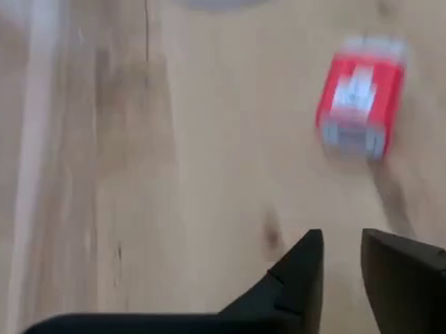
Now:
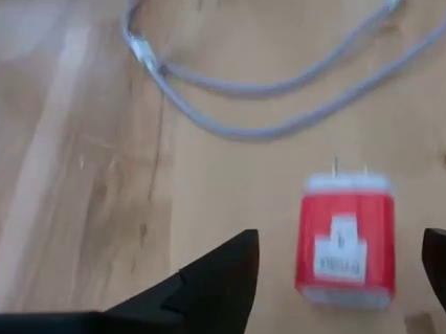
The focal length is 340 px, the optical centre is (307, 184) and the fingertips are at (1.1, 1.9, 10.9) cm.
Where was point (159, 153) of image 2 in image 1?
[148, 18]
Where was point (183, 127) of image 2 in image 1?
out of view
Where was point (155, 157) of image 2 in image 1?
[145, 22]
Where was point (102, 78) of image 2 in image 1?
out of view
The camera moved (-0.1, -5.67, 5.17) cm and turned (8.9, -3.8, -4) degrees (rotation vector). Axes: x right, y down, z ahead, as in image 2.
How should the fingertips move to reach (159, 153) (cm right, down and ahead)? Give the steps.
Same point in image 1: (148, 18)
Lens distortion: small
With the camera's turn undone = (148, 18) rotated by (-8.9, 3.8, 4) degrees = (192, 74)
Disparity in y = 74 - 153 = -79 px
Pixels from centre = 74 - 184 = -110 px
Depth = (focal length × move down - pixels from centre × move ahead) / disparity = (340 × (-5.67) - (-110) × 5.17) / (-79) = (-1927.8 - (-568.7)) / (-79) = -1359.1 / (-79) = 17.2 cm
Right of the camera = (x - centre x) × depth / focal length = (159 - 307) × 17.2 / 340 = -7.5 cm
Down from the camera = (y - centre y) × depth / focal length = (153 - 184) × 17.2 / 340 = -1.6 cm
From the fingertips = (right, down, depth) - fingertips = (-7.5, -1.6, 17.2) - (1.1, 1.9, 10.9) = (-8.6, -3.5, 6.3) cm
If I closed now, would that point be between the fingertips? no
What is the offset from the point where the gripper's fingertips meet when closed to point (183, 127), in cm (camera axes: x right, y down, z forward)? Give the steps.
Same point in image 1: out of view, so can't triangulate
Estimated depth ≈ 18.1 cm
Right of the camera = (x - centre x) × depth / focal length = (183 - 307) × 18.1 / 340 = -6.6 cm
Down from the camera = (y - centre y) × depth / focal length = (127 - 184) × 18.1 / 340 = -3.0 cm
From the fingertips = (right, down, depth) - fingertips = (-6.6, -3.0, 18.1) - (1.1, 1.9, 10.9) = (-7.7, -4.9, 7.2) cm
If I closed now, would that point be between the fingertips? no
